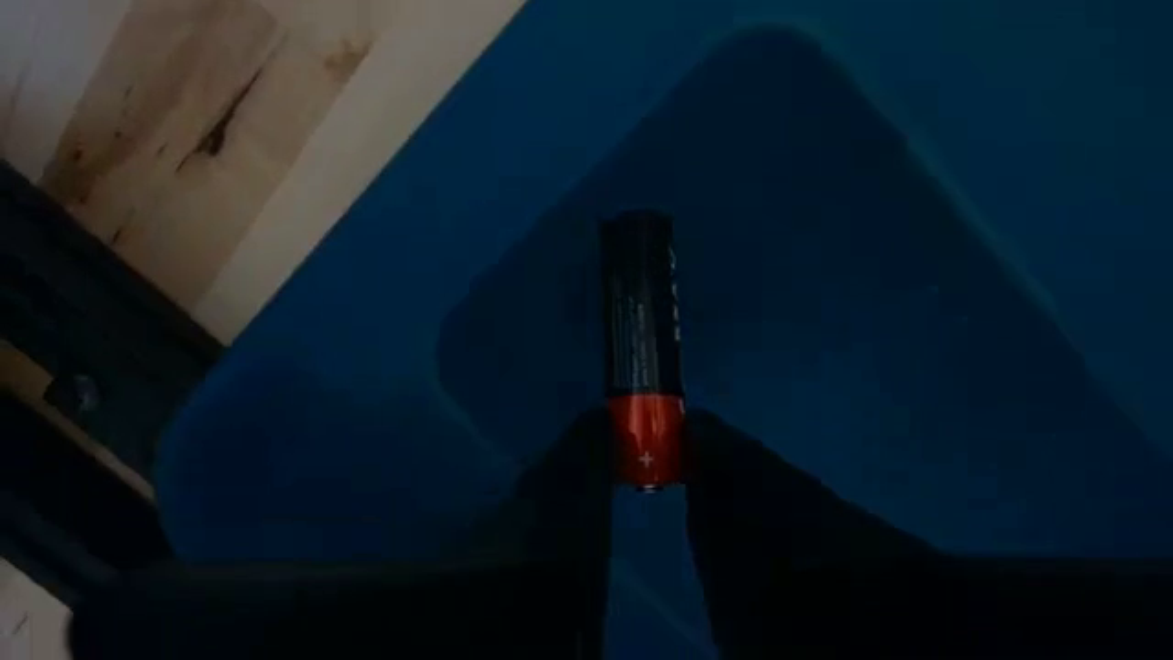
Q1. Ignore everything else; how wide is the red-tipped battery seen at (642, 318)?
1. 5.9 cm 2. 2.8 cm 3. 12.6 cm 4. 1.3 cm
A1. 4. 1.3 cm

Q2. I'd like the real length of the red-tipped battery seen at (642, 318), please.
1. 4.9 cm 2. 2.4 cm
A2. 1. 4.9 cm

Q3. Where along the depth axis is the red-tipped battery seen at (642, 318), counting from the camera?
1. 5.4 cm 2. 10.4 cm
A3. 2. 10.4 cm

